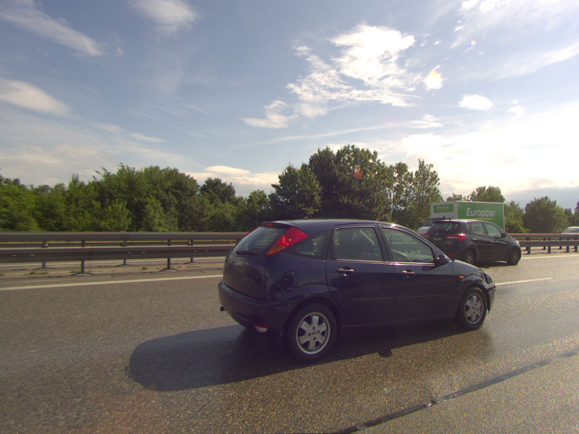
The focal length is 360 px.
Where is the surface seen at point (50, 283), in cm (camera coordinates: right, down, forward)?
(-492, 132, 773)

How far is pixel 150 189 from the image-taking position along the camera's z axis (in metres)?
53.0

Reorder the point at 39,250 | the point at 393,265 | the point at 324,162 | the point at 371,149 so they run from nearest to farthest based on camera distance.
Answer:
the point at 393,265 < the point at 39,250 < the point at 324,162 < the point at 371,149

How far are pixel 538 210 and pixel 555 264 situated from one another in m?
62.8

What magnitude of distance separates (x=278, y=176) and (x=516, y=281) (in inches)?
1367

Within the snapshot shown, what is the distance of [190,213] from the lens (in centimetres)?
5827

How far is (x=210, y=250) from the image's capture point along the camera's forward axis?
12.3 feet

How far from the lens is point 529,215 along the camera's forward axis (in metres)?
65.5

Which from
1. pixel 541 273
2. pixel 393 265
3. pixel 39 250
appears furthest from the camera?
pixel 541 273

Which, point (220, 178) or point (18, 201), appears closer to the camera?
point (18, 201)

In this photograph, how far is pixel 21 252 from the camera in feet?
28.3

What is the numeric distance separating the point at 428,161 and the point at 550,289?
46274 mm

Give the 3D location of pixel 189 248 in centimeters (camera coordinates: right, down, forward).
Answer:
(-279, 85, 1030)

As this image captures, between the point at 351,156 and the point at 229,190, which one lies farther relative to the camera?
the point at 229,190

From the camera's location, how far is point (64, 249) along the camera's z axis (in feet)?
29.5

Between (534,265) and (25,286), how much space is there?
46.8ft

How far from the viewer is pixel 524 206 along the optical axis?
65.3 metres

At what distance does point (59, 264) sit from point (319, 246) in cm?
913

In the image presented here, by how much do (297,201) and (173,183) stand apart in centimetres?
2797

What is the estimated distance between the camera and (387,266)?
4.18 meters

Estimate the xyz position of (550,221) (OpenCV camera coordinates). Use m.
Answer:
(48.15, 0.82, 62.38)

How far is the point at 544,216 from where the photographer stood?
6107 cm

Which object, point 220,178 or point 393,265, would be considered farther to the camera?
point 220,178
